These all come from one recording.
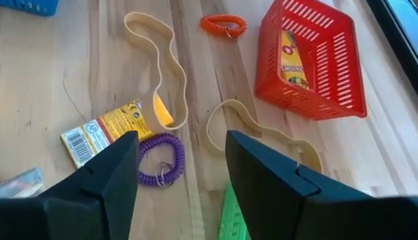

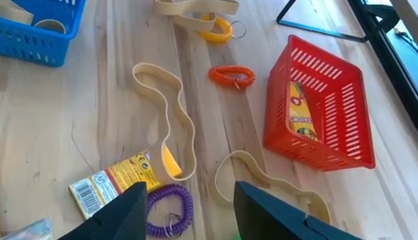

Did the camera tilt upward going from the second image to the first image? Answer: no
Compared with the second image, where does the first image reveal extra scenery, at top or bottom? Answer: bottom
